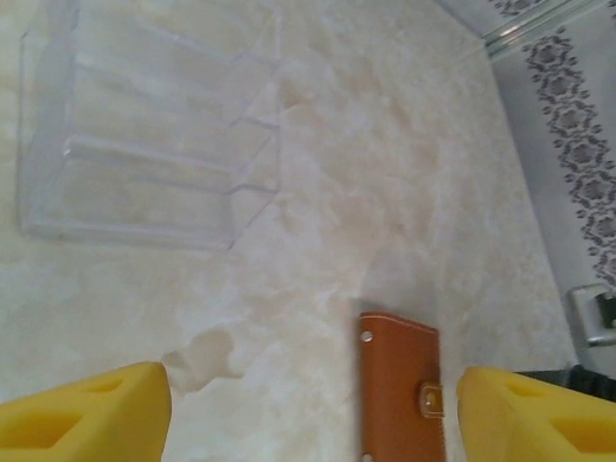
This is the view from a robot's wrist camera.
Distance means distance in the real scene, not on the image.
Could you work out the distance between pixel [23, 262] and pixel [321, 24]? Answer: 312 mm
What's the z-distance of pixel [120, 81] from the camera? Answer: 237 mm
Check which of pixel [455, 339] and pixel [187, 351] is farther from the camera. Answer: Pixel [455, 339]
Can you tell me whether pixel [23, 262] or pixel [447, 378] is closer to the camera? Answer: Pixel [23, 262]
